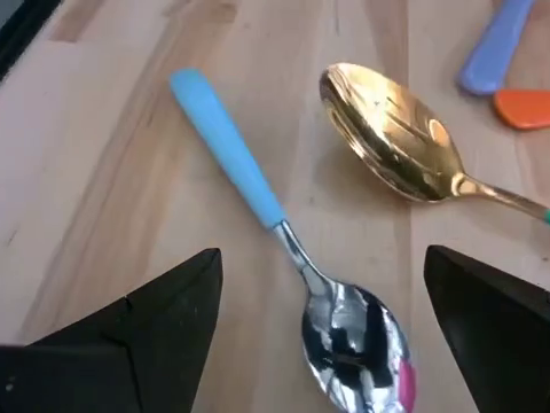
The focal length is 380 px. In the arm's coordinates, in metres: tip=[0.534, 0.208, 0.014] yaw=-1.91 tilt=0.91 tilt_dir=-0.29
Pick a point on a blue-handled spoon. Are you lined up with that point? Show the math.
Blue-handled spoon: at (276, 224)
Where the gripper would land if lowered straight down: (332, 281)
Offset right in the picture ≈ -0.018 m
Offset up in the picture ≈ 0.020 m
Picture right, in the arm's axes = (cos(yaw), sin(yaw)) = (cos(-1.91), sin(-1.91)) = (-0.333, -0.943)
Picture up, in the arm's axes = (-sin(yaw), cos(yaw)) = (0.943, -0.333)
Move = offset right × picture right + offset up × picture up = -0.018 × (-0.333, -0.943) + 0.020 × (0.943, -0.333) = (0.025, 0.010) m
Goal = tip + move = (0.534, 0.208) + (0.025, 0.010) = (0.559, 0.218) m
Distance to move = √(0.025² + 0.010²) = 0.027 m
Lined up (within 0.02 m)? 0.027 ≥ 0.02, so no
